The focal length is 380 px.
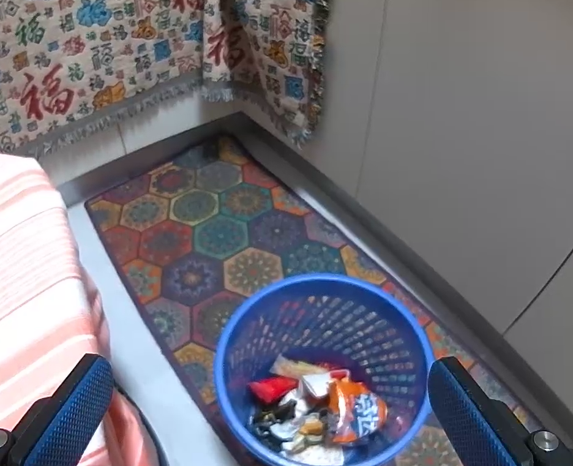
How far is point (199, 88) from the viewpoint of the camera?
3.034 ft

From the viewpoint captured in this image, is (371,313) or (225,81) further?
(225,81)

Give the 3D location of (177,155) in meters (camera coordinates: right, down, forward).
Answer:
(-0.319, -0.232, 1.070)

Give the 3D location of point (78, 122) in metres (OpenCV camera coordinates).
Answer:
(-0.478, -0.263, 0.752)

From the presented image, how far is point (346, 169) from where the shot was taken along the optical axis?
793 mm

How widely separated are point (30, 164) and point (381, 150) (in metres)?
0.577

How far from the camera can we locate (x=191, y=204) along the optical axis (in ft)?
3.101

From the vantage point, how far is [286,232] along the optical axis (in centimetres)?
88.9

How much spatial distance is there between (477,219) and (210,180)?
69.6cm

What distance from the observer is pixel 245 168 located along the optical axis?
1053 mm

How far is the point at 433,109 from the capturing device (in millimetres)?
541

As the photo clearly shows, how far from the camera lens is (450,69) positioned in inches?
18.88

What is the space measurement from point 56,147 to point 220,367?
0.684 m

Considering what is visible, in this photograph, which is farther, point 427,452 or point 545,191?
point 427,452

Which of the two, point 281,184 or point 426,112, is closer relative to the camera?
point 426,112

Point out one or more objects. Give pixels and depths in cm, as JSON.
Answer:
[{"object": "blue perforated trash basket", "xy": [412, 335], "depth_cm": 44.4}, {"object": "patterned cloth", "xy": [26, 29], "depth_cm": 53.6}, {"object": "runner", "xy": [209, 226], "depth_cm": 89.5}]

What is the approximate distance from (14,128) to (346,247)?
0.809 metres

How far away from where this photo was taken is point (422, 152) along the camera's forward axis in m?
0.602
